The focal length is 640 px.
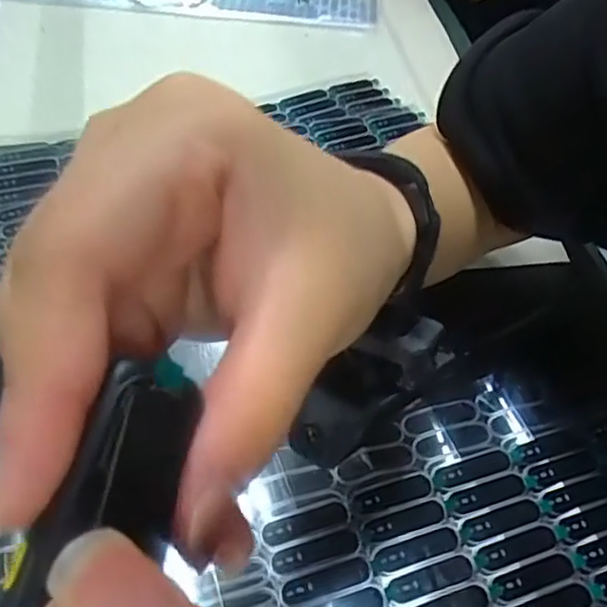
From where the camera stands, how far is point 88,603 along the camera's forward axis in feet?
0.22

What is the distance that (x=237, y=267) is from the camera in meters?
0.12

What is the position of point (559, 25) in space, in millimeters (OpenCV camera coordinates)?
(97, -104, 253)

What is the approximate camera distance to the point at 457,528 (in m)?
0.27

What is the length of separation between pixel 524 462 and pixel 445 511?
0.157ft

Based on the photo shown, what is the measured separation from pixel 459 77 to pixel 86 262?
0.800ft

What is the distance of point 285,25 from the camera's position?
1.836 feet

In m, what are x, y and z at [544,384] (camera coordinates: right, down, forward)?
(0.124, 0.042, 0.328)

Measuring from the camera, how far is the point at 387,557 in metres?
0.27

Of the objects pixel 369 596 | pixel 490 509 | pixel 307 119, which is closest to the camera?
pixel 369 596

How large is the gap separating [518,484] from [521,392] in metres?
0.06

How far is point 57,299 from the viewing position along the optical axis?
0.09 metres

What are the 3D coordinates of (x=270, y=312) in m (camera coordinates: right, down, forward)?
(-0.006, 0.002, 0.114)

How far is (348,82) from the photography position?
50.4 cm

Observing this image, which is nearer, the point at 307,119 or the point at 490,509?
the point at 490,509

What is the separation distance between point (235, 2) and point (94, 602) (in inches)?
23.14

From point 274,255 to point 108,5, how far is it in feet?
1.74

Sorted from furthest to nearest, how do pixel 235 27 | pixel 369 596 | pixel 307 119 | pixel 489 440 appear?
pixel 235 27 > pixel 307 119 > pixel 489 440 > pixel 369 596

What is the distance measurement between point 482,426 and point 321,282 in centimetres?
22.0

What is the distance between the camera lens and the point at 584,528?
27.8 centimetres

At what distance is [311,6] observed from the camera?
577 millimetres

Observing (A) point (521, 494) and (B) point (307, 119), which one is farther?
(B) point (307, 119)

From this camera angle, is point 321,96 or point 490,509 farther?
point 321,96
